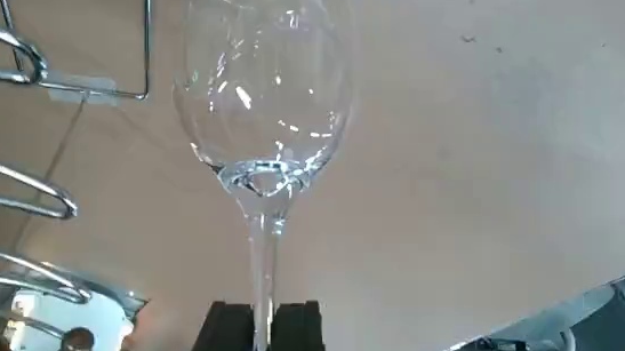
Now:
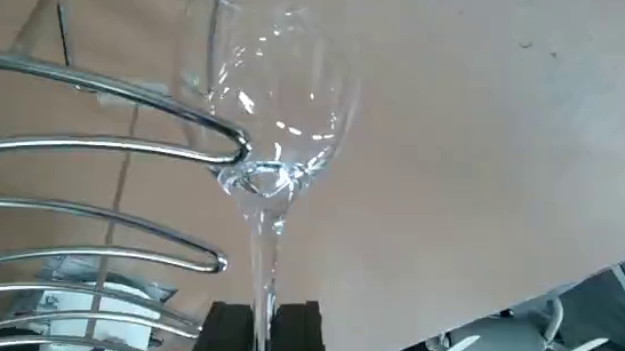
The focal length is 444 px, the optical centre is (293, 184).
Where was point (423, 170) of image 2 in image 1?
[383, 173]
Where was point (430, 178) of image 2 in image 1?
[391, 182]
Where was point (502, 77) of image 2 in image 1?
[449, 73]
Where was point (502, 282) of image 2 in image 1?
[487, 301]
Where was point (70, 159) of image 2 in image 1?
[29, 156]
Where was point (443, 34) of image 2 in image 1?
[382, 28]
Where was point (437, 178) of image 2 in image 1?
[399, 182]
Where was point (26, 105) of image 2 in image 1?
out of view
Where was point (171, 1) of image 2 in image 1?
out of view
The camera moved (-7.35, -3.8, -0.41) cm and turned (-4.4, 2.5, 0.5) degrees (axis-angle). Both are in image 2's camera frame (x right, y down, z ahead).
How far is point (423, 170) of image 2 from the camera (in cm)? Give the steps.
Same point in image 1: (383, 173)
Lens distortion: small
Corrected for the turn = (383, 173) rotated by (4.4, -2.5, -0.5) degrees = (363, 138)
Shift in x = 363 - 423 = -60 px
Pixels from centre = 363 - 293 = 70 px
Depth = (focal length * move right - pixels from centre * move ahead) / shift = (444 * (-7.35) - 70 * (-0.41)) / (-60) = (-3263.4 - (-28.7)) / (-60) = -3234.7 / (-60) = 53.9 cm
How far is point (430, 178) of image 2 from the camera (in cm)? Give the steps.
Same point in image 1: (391, 182)
Lens distortion: small
Corrected for the turn = (391, 182) rotated by (4.4, -2.5, -0.5) degrees = (371, 147)
Shift in x = 371 - 430 = -59 px
Pixels from centre = 371 - 293 = 78 px
Depth = (focal length * move right - pixels from centre * move ahead) / shift = (444 * (-7.35) - 78 * (-0.41)) / (-59) = (-3263.4 - (-31.98)) / (-59) = -3231.42 / (-59) = 54.8 cm
